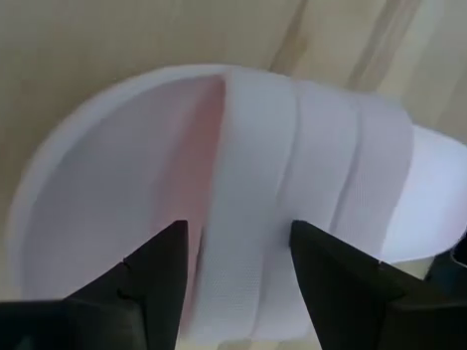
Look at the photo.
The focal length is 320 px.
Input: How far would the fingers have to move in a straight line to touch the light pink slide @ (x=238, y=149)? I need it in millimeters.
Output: 33 millimeters.
